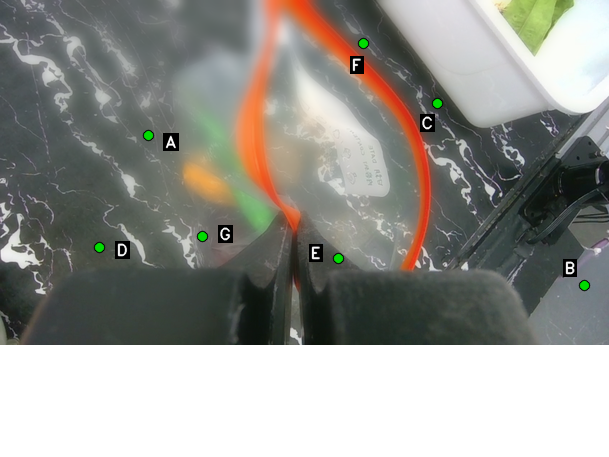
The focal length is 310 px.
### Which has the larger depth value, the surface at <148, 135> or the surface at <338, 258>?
The surface at <148, 135>

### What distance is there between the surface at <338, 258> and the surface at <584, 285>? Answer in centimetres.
57.5 centimetres

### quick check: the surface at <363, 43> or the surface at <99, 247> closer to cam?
The surface at <99, 247>

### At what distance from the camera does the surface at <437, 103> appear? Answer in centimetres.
46.1 centimetres

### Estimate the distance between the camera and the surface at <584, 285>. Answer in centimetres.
45.7 centimetres

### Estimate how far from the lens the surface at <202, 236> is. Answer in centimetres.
35.2 centimetres

